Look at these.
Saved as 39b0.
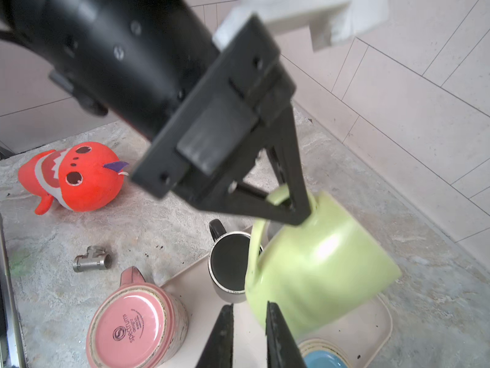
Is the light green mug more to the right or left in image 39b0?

right

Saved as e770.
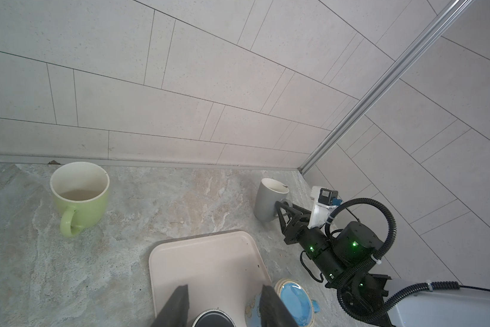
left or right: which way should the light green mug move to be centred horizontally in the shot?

right

